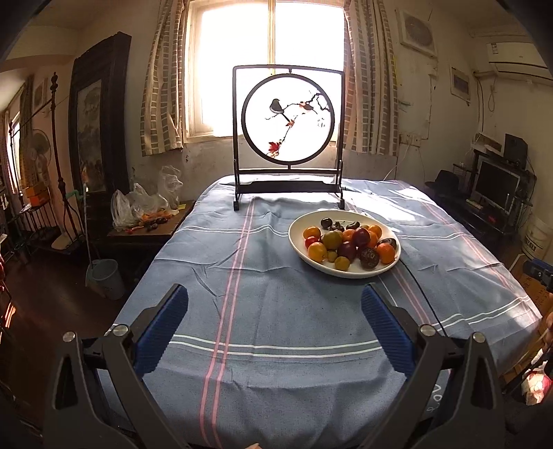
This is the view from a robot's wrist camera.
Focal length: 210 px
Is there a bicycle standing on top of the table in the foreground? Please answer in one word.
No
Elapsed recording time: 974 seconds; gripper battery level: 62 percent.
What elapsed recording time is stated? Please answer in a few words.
974 seconds
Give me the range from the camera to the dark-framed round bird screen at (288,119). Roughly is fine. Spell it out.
sixty centimetres
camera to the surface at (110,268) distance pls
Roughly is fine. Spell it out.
one hundred twenty-five centimetres
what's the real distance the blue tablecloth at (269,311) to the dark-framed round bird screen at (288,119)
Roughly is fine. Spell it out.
fifty-five centimetres
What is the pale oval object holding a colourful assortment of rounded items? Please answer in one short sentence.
It is a shallow bowl or dish of fruit.
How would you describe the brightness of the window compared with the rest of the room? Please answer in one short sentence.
The window is overexposed and much brighter than the rest of the room.
